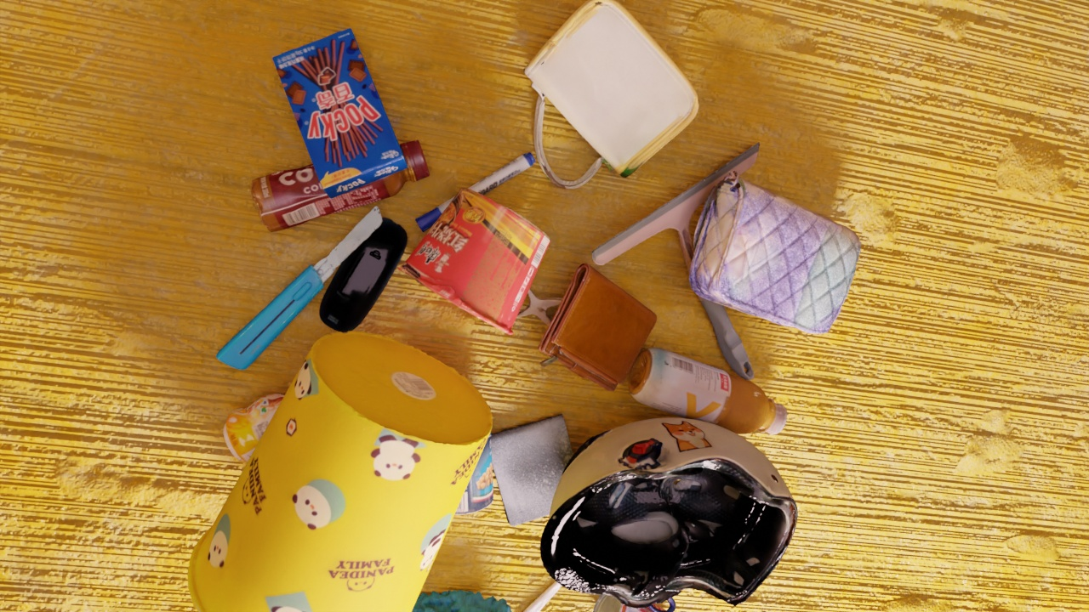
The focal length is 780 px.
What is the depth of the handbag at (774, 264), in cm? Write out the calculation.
Endpoints: (696, 227), (850, 289)
Real size ≈ 18.3 cm
Size in pixels = √((850 − 696)² + (289 − 227)²) = 166 px
Depth = focal length × real size ÷ size in pixels = 780 × 18.3 ÷ 166 = 86.0 cm
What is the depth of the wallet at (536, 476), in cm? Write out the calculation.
Endpoints: (520, 425), (546, 516)
Real size ≈ 11.2 cm
Size in pixels = √((546 − 520)² + (516 − 425)²) = 95 px
Depth = focal length × real size ÷ size in pixels = 780 × 11.2 ÷ 95 = 92.0 cm
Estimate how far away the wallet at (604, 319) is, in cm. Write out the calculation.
Endpoints: (620, 287), (573, 372)
Real size ≈ 10.7 cm
Size in pixels = √((620 − 573)² + (372 − 287)²) = 97 px
Depth = focal length × real size ÷ size in pixels = 780 × 10.7 ÷ 97 = 86.0 cm
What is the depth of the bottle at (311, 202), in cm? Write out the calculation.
Endpoints: (257, 207), (424, 158)
Real size ≈ 17.9 cm
Size in pixels = √((424 − 257)² + (207 − 158)²) = 174 px
Depth = focal length × real size ÷ size in pixels = 780 × 17.9 ÷ 174 = 80.2 cm
